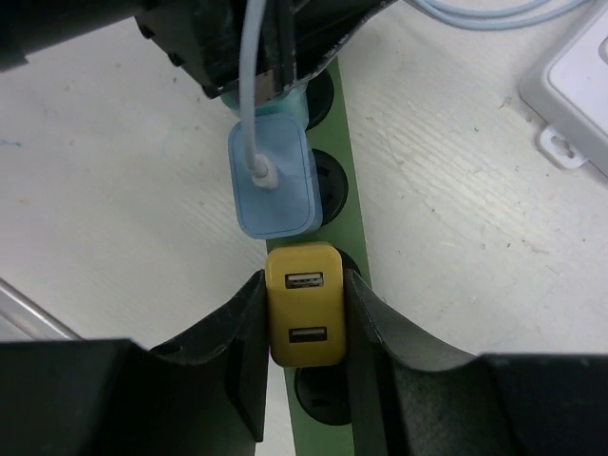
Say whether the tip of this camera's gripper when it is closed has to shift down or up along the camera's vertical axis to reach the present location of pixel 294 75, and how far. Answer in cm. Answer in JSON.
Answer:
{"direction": "up", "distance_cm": 6.3}

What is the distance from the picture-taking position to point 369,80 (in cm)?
20.1

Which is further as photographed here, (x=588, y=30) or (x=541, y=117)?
(x=541, y=117)

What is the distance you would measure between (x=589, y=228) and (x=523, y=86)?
0.084m

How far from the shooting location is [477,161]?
0.201 m

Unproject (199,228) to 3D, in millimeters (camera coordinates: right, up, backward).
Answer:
(-68, 3, -224)

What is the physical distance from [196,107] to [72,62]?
81mm

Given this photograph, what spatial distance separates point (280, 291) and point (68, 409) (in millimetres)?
98

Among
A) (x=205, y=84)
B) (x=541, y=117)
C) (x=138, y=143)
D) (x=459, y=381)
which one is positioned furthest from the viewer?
(x=138, y=143)

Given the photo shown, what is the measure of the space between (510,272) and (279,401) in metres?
0.192

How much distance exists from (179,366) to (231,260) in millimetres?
195

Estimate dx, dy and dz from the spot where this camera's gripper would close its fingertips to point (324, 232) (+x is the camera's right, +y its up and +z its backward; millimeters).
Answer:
(7, 19, -21)

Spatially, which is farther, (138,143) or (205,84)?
(138,143)

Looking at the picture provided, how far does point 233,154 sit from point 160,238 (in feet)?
0.380

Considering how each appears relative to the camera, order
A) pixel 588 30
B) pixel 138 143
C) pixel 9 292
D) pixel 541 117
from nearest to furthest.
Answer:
pixel 588 30
pixel 541 117
pixel 138 143
pixel 9 292

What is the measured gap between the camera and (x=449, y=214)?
207 mm

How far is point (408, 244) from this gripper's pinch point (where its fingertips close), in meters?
0.085

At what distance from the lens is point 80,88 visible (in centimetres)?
22.1

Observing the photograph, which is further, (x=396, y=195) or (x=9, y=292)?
(x=9, y=292)

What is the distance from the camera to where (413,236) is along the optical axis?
0.210 m

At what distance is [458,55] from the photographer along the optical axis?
19.5 centimetres

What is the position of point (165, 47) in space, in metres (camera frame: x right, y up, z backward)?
(-0.042, 0.054, -0.107)

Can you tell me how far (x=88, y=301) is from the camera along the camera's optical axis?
24.0 cm

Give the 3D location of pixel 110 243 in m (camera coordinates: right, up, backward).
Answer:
(-0.126, -0.006, -0.232)

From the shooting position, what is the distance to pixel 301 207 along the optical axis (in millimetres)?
135

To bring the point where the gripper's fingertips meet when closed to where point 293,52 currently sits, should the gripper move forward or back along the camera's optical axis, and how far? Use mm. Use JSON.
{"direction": "back", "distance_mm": 49}

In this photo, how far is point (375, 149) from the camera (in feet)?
0.677
